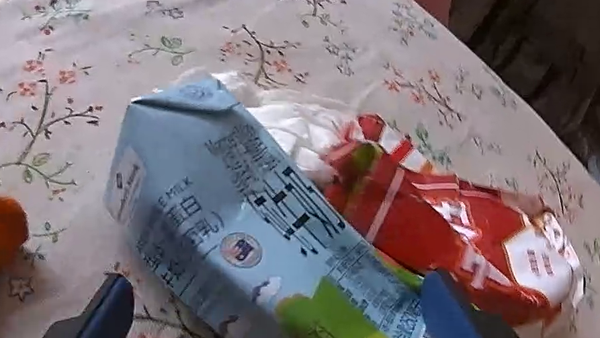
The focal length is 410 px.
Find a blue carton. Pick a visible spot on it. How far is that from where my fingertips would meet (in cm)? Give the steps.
Where the fingertips would meet: pixel (279, 284), depth: about 12.9 cm
Blue carton: pixel (214, 207), depth: about 10.8 cm
Ahead = object depth - fingertip depth = 10.8 - 12.9 = -2.1 cm
Right of the fingertips: about -1.7 cm
Down from the fingertips: about -2.7 cm
Total distance = sqrt(ahead^2 + right^2 + down^2) = sqrt((-2.1)^2 + (-1.7)^2 + (-2.7)^2) = 3.8 cm
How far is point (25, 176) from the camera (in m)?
0.139
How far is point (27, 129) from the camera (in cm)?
15.1
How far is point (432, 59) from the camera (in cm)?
27.2
